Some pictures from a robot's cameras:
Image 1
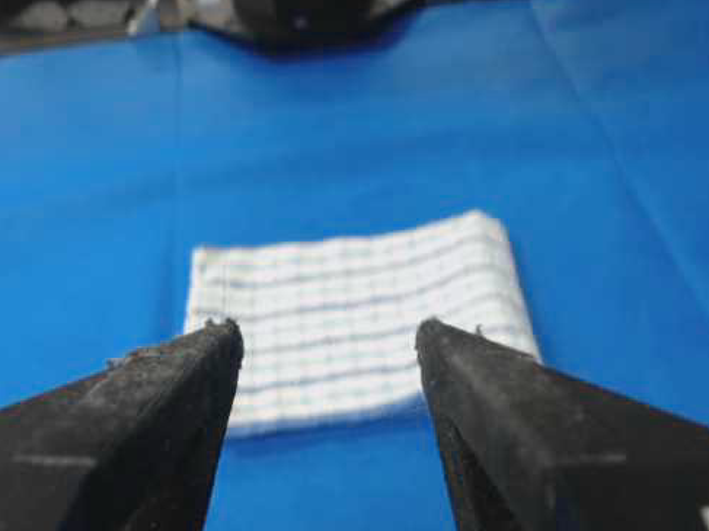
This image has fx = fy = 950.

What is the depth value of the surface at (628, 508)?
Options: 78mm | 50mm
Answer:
78mm
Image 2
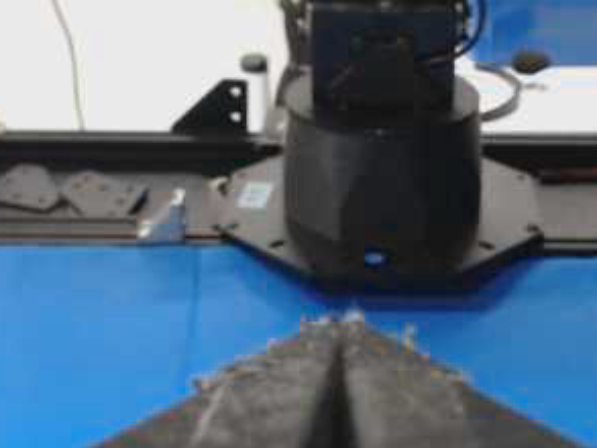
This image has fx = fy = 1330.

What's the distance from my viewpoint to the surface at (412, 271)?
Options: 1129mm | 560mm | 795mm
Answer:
795mm
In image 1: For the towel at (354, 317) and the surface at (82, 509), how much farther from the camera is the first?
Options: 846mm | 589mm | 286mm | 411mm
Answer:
411mm
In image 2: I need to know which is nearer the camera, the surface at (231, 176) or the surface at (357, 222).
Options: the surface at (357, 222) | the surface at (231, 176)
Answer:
the surface at (357, 222)
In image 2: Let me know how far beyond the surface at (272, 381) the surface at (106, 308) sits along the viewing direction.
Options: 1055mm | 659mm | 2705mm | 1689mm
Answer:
659mm
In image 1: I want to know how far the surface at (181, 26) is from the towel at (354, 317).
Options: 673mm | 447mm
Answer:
447mm
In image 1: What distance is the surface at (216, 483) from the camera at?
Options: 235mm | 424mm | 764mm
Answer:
424mm
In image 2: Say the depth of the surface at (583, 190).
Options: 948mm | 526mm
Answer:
948mm
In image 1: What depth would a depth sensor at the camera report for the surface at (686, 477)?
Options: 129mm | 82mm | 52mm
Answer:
82mm
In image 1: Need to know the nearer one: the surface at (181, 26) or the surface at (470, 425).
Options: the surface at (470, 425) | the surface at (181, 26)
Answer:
the surface at (470, 425)
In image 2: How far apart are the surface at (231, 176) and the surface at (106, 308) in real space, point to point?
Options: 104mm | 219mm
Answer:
219mm
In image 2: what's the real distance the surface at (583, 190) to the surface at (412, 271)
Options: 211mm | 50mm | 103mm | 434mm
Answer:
211mm
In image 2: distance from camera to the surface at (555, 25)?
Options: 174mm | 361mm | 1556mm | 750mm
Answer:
1556mm
